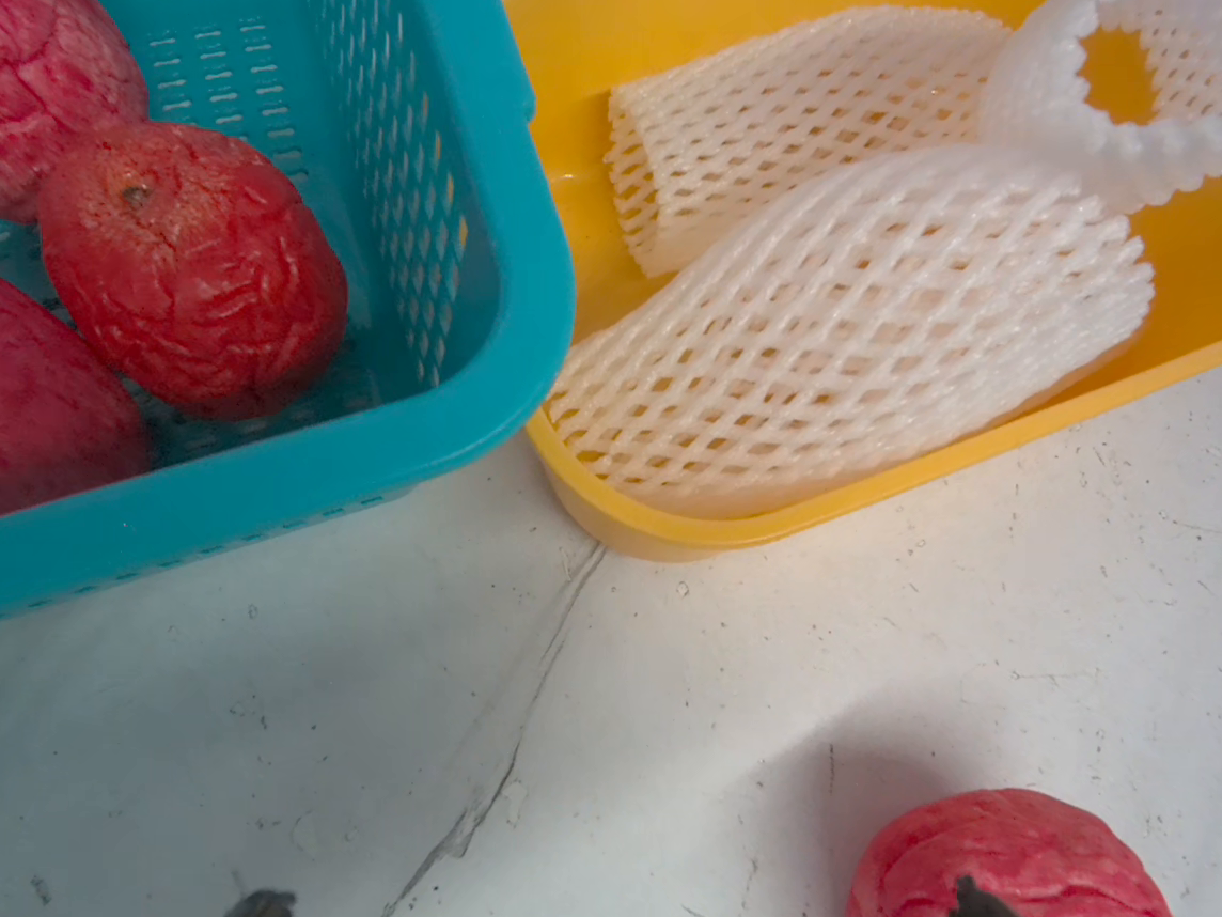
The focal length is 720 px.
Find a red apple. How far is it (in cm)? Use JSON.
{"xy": [197, 275], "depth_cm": 16.9}
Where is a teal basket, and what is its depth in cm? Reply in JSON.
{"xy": [396, 145], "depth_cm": 18.2}
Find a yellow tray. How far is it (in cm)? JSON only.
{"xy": [617, 16], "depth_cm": 21.6}
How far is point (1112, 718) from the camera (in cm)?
23.4
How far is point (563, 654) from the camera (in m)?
0.22
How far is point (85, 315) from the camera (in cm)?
17.2
